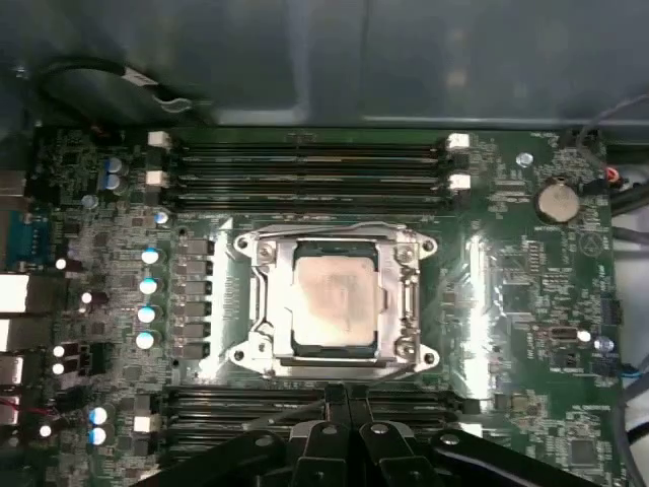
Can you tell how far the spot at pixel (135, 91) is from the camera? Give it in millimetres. 183 mm
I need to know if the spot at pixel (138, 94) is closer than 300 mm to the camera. yes
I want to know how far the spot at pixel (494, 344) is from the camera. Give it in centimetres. 20 cm
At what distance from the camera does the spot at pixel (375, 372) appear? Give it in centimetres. 20 cm
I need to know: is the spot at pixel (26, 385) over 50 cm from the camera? no
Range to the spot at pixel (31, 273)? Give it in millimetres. 184 mm
